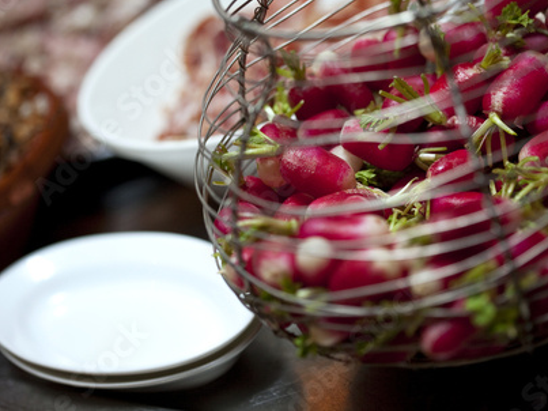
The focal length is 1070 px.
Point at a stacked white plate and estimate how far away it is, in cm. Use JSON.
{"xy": [118, 313], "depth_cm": 63.5}
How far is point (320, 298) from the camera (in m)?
0.458
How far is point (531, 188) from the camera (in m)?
0.476
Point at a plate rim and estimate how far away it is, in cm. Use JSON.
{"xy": [98, 240], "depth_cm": 67.4}
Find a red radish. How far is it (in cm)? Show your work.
Pixel: (344, 226)
Edge pixels: (299, 227), (388, 226)
Size in the image = √((388 - 299)² + (227 - 226)²) = 89 px
Real size ≈ 3.9 cm
Distance = focal length × real size / size in the image = 1070 × 3.9 / 89 = 46.9 cm
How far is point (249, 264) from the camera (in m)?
0.481
